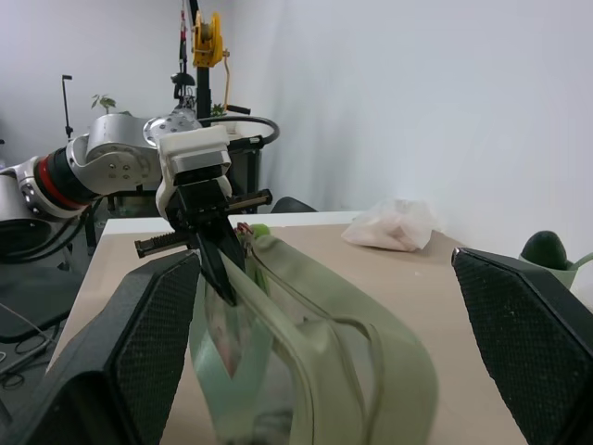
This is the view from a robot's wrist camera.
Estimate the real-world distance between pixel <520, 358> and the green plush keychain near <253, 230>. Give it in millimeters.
~238 mm.
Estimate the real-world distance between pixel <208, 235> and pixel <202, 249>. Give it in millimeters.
~13 mm.
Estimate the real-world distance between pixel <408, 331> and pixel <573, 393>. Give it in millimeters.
~132 mm.
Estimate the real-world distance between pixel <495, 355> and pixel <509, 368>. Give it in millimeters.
~5 mm.
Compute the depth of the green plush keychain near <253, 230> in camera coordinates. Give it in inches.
~11.7 in.
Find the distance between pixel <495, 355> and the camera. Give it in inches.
~3.2 in.
